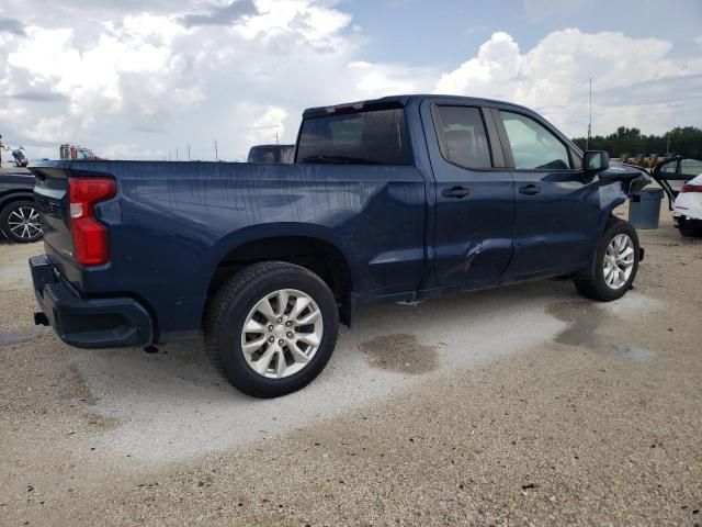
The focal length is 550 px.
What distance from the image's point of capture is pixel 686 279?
634 cm

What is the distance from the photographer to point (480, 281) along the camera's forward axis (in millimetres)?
4203

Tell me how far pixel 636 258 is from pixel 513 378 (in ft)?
8.81

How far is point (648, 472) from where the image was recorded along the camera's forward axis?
2.51 meters

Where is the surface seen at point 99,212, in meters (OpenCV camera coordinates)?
(-1.23, -0.25, 2.69)

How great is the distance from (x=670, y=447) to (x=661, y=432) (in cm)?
16

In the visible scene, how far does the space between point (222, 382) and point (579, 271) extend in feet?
11.2

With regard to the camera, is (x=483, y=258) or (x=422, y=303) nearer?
(x=483, y=258)

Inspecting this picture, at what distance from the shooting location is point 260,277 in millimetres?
3102

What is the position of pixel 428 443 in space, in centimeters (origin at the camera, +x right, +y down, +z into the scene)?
(39, 91, 279)

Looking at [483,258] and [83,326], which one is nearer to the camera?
[83,326]

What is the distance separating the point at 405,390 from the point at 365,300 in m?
0.63

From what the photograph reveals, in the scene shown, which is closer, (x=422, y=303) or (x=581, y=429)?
(x=581, y=429)

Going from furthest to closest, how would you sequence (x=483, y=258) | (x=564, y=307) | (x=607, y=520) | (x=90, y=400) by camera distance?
(x=564, y=307), (x=483, y=258), (x=90, y=400), (x=607, y=520)

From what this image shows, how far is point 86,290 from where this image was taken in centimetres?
277

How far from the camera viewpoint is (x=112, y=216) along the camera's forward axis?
2713 mm

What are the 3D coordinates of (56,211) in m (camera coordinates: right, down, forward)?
(-1.64, -0.29, 3.06)

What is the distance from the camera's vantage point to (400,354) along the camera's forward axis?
4066 mm

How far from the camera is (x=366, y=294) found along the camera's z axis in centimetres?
362

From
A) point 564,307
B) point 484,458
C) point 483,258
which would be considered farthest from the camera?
point 564,307

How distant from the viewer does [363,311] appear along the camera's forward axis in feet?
16.8

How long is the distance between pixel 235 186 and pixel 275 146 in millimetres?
4470

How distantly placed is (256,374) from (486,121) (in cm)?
258
